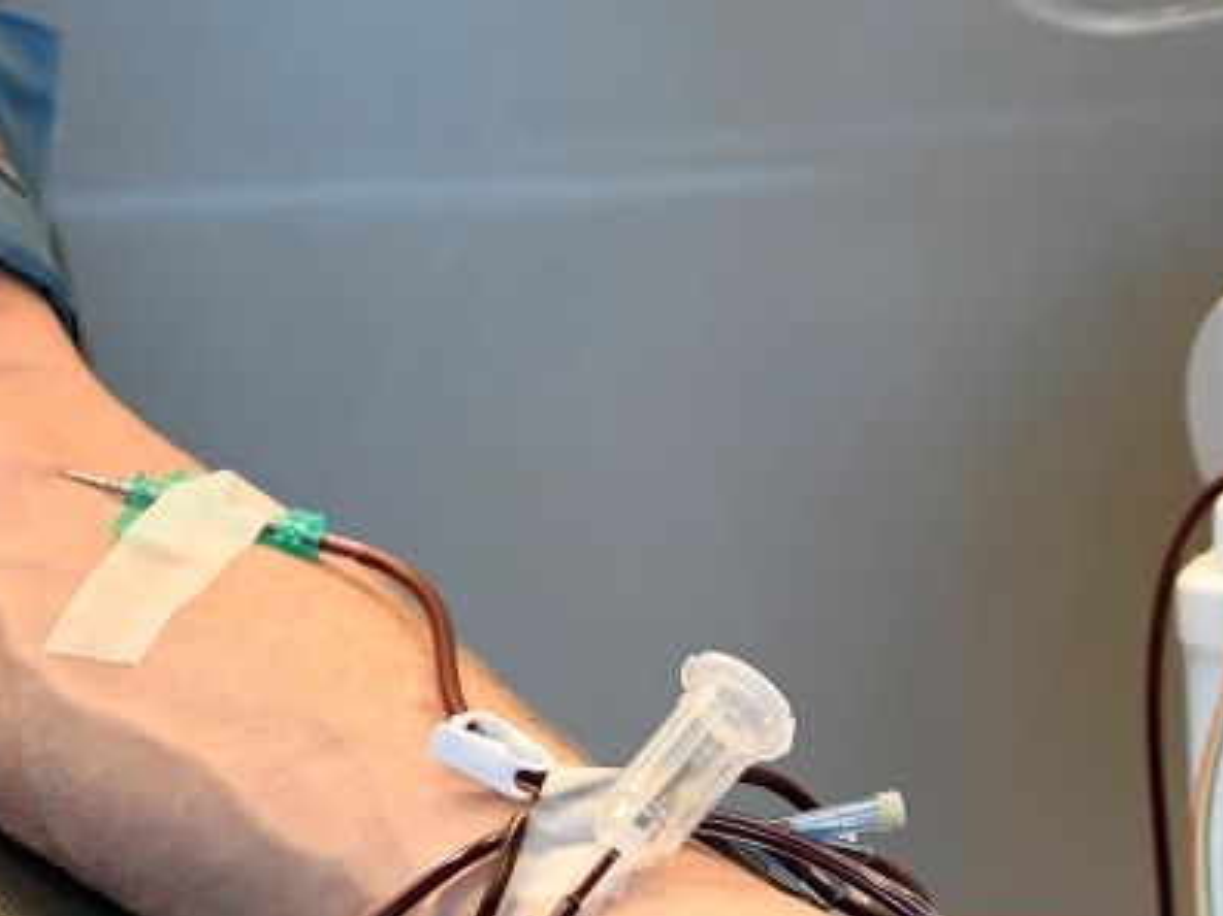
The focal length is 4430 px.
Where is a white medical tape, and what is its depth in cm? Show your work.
Location: (162, 567)
Opposite edges: (47, 654), (249, 487)
Apparent size = √((249 - 47)² + (654 - 487)²) = 262 px
True size ≈ 5.2 cm
Distance = focal length · true size / apparent size = 4430 · 5.2 / 262 = 87.9 cm
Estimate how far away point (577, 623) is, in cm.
128.9
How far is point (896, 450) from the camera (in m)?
1.279
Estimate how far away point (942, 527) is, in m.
1.295
